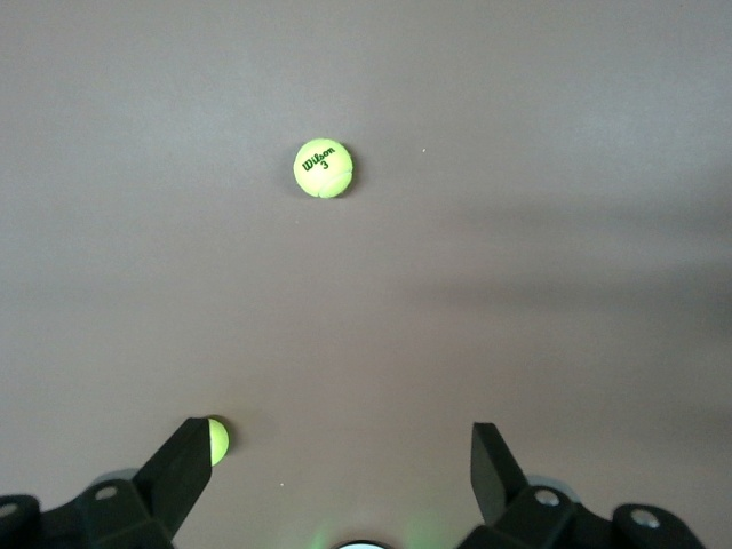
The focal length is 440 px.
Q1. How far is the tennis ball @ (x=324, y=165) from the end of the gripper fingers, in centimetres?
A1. Roughly 38.5 cm.

